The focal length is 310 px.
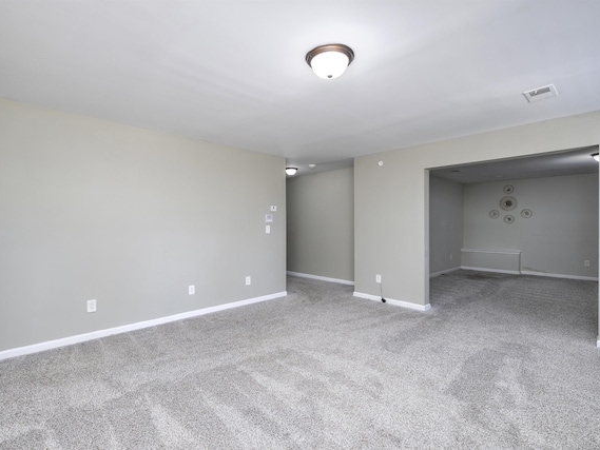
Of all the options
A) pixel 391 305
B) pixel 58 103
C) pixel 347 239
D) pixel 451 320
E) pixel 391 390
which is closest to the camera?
pixel 391 390

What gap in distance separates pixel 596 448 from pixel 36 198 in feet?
15.3

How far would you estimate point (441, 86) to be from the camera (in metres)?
2.55

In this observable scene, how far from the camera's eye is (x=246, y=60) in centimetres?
216

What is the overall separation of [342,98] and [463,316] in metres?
3.26

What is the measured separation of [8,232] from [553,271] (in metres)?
9.63

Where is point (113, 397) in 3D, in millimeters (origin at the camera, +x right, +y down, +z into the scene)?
(-1337, 1239, 2204)

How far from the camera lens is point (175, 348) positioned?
3084 mm

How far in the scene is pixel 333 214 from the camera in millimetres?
6506

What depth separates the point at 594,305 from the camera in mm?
4573

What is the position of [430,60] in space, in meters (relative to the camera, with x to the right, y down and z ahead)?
(0.92, -1.15, 2.15)

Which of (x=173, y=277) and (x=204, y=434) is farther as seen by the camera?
(x=173, y=277)

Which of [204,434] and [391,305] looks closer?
[204,434]

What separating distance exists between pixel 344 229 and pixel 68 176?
4624 mm

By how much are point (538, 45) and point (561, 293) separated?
514 centimetres

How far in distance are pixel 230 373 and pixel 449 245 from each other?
691 cm

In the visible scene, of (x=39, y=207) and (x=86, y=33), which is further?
(x=39, y=207)

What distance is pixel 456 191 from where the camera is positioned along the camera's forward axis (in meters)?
8.05

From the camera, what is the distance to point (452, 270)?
7.91 m

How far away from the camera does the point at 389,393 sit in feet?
7.40

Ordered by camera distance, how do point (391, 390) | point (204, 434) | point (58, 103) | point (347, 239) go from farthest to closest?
point (347, 239)
point (58, 103)
point (391, 390)
point (204, 434)

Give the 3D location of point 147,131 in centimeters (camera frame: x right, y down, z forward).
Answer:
(-184, -113, 371)

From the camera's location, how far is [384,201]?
15.8 ft
